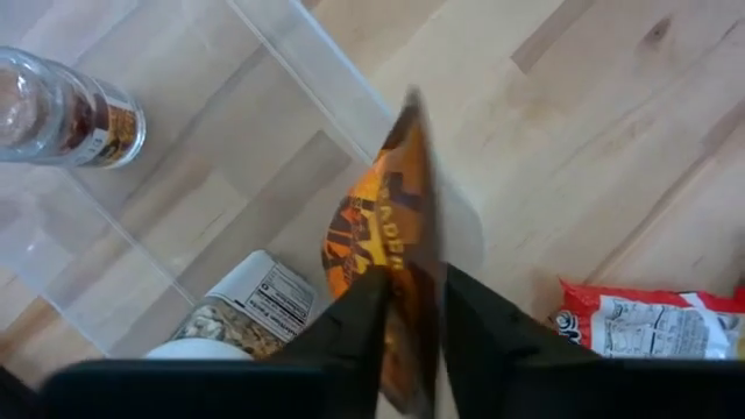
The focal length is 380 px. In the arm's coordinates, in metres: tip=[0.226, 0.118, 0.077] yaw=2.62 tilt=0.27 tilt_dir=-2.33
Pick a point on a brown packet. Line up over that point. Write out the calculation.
Brown packet: pixel (384, 228)
Spot straight below the gripper: (410, 278)
Error right in the picture ~ -0.008 m
Error up in the picture ~ 0.015 m
Picture right, in the arm's axes = (cos(yaw), sin(yaw)) = (cos(2.62), sin(2.62)) = (-0.867, 0.498)
Picture up, in the arm's axes = (-sin(yaw), cos(yaw)) = (-0.498, -0.867)
Move = error right * picture right + error up * picture up = -0.008 * (-0.867, 0.498) + 0.015 * (-0.498, -0.867) = (-0.001, -0.017) m
Target = tip + move = (0.226, 0.118) + (-0.001, -0.017) = (0.225, 0.101) m
Distance to move = sqrt((-0.001)**2 + (-0.017)**2) = 0.017 m
Lined up already (within 0.02 m)? 0.017 < 0.02, so yes
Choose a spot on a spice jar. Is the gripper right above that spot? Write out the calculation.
Spice jar: pixel (71, 118)
Spot straight below the gripper: (410, 278)
Error right in the picture ~ -0.119 m
Error up in the picture ~ 0.052 m
Picture right, in the arm's axes = (cos(yaw), sin(yaw)) = (cos(2.62), sin(2.62)) = (-0.867, 0.498)
Picture up, in the arm's axes = (-sin(yaw), cos(yaw)) = (-0.498, -0.867)
Move = error right * picture right + error up * picture up = -0.119 * (-0.867, 0.498) + 0.052 * (-0.498, -0.867) = (0.077, -0.104) m
Target = tip + move = (0.226, 0.118) + (0.077, -0.104) = (0.303, 0.014) m
Distance to move = sqrt(0.077**2 + (-0.104)**2) = 0.129 m
Lined up (within 0.02 m)? 0.129 >= 0.02, so no
